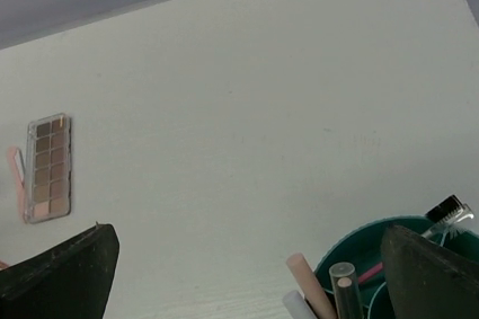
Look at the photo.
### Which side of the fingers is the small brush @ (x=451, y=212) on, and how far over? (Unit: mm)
136 mm right

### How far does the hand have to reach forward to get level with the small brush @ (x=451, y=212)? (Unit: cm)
approx. 9 cm

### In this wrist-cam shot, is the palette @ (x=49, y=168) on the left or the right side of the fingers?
left

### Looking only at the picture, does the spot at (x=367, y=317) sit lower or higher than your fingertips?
lower

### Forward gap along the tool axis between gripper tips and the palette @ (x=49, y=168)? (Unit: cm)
approx. 25 cm

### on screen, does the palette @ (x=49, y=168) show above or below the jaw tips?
above

